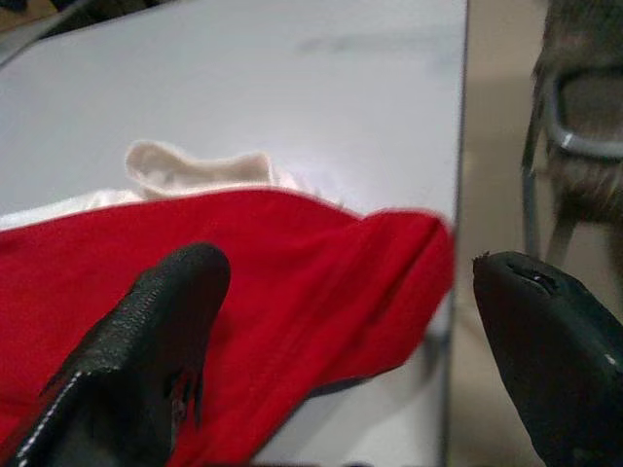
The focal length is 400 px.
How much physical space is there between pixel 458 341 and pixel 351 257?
0.046 metres

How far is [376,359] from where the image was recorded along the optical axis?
0.123 m

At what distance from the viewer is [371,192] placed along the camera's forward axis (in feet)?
0.660

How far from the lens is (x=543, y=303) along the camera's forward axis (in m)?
0.072

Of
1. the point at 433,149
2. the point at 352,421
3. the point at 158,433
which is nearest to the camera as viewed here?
the point at 158,433

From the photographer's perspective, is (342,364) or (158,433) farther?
(342,364)

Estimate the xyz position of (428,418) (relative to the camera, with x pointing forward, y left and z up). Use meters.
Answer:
(0.118, -0.034, -0.055)

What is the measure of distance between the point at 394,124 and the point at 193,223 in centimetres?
13.6

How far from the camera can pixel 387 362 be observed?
12.3 centimetres

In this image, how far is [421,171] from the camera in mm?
200

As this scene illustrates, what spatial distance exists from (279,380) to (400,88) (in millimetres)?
203

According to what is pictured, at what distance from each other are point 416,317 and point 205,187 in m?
0.102

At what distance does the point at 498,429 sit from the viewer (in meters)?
0.118

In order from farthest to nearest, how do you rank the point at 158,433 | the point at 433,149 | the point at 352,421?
the point at 433,149, the point at 352,421, the point at 158,433

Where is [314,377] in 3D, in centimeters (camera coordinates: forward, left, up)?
(11.9, -0.1, -4.3)

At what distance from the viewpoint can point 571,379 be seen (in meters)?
0.064

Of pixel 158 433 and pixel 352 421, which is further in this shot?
pixel 352 421

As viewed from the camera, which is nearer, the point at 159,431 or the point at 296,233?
the point at 159,431

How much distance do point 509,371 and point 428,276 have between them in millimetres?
42

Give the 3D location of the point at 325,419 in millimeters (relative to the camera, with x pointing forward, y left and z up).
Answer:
(119, -4, -56)

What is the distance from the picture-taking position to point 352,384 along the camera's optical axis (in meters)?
0.124

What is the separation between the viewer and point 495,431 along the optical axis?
0.118 metres

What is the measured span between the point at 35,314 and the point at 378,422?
0.420ft
